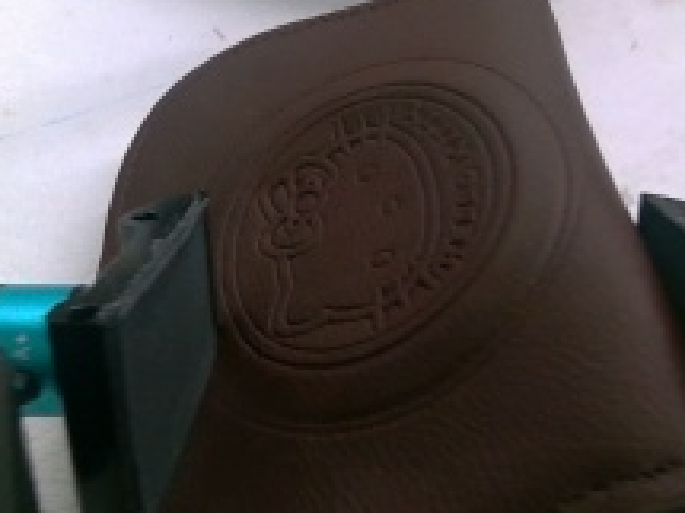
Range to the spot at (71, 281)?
About 14 cm from the camera.
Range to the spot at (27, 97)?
About 17 cm from the camera.
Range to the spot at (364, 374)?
About 9 cm from the camera.
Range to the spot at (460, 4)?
About 12 cm from the camera.
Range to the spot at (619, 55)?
About 21 cm from the camera.
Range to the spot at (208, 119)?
About 12 cm from the camera.
